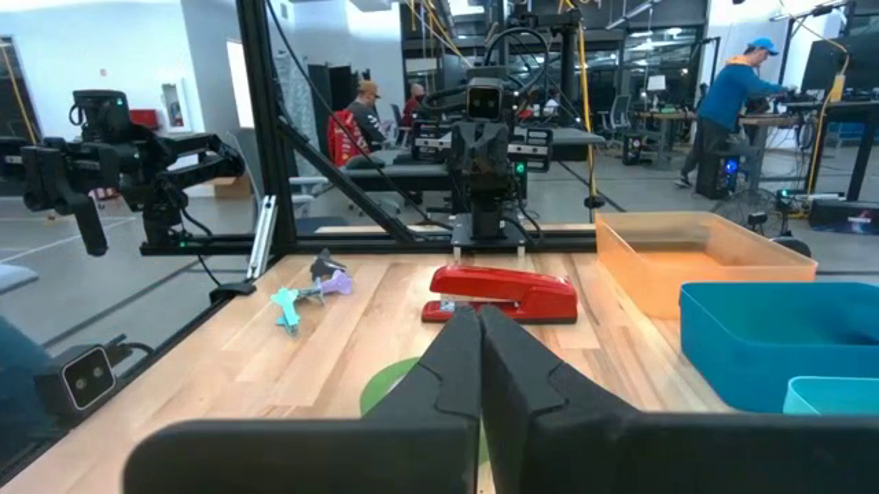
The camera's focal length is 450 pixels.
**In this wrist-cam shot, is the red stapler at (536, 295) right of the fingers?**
Yes.

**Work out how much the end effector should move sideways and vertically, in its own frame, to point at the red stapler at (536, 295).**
Move 10.4 centimeters to the right and 17.4 centimeters down.

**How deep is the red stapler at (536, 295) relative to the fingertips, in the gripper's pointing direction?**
36.8 centimeters more.

